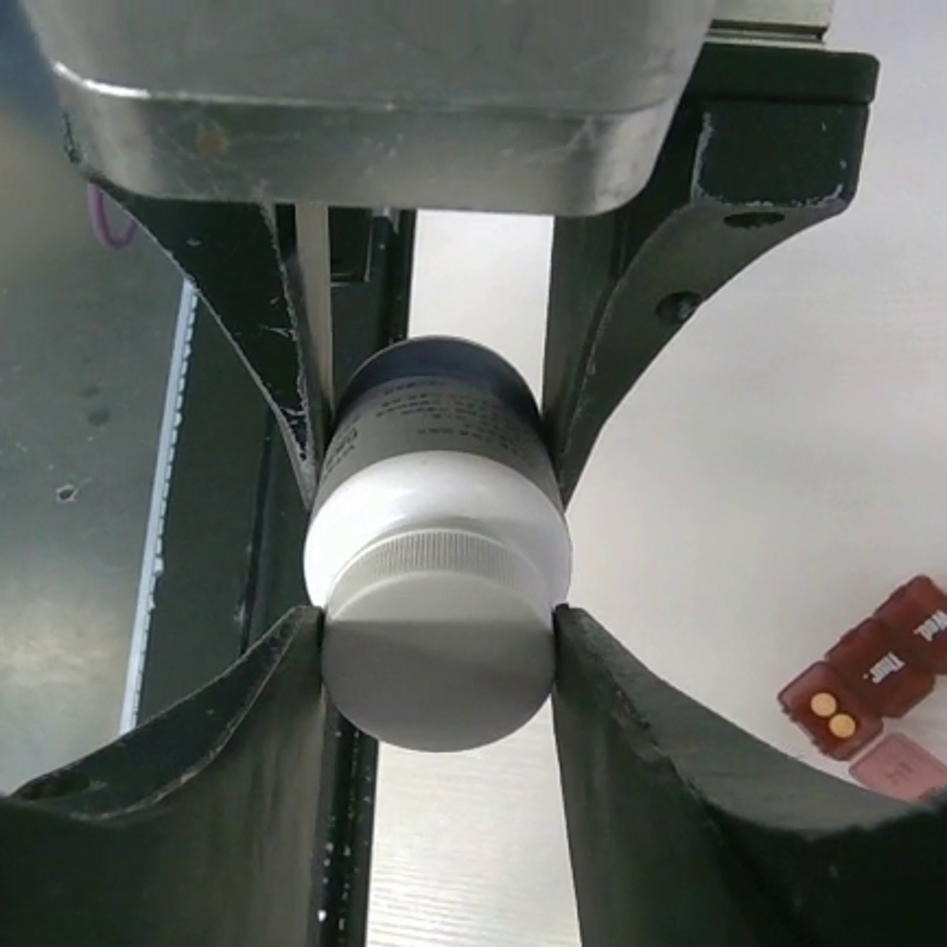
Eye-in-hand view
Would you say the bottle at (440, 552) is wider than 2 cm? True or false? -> true
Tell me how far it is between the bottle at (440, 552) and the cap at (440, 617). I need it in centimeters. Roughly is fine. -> 1 cm
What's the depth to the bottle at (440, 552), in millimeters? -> 138 mm
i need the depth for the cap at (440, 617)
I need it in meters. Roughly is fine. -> 0.14 m
